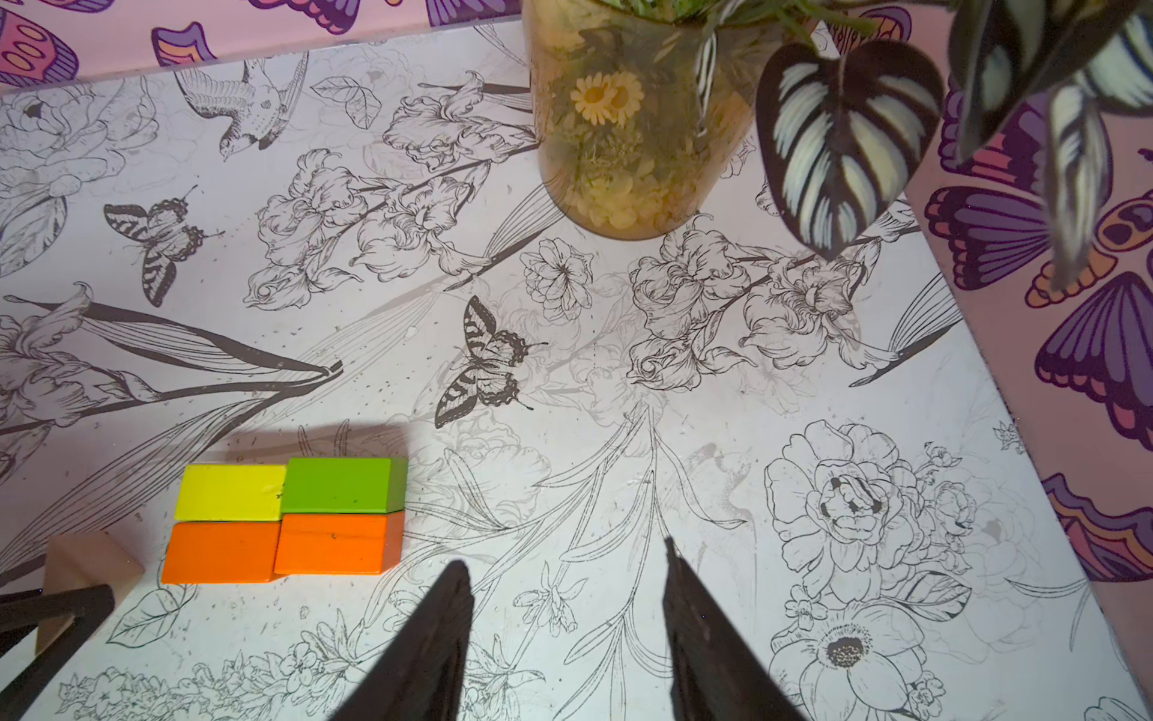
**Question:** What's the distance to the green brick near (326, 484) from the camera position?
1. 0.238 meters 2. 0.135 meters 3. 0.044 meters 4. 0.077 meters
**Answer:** 1. 0.238 meters

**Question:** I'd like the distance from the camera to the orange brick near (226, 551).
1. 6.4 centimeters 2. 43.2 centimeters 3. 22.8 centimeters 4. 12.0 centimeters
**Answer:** 3. 22.8 centimeters

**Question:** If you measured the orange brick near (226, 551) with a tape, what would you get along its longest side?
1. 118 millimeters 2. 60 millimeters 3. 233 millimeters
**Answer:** 2. 60 millimeters

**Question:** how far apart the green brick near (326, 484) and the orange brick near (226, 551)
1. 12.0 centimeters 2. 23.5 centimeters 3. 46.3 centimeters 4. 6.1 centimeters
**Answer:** 4. 6.1 centimeters

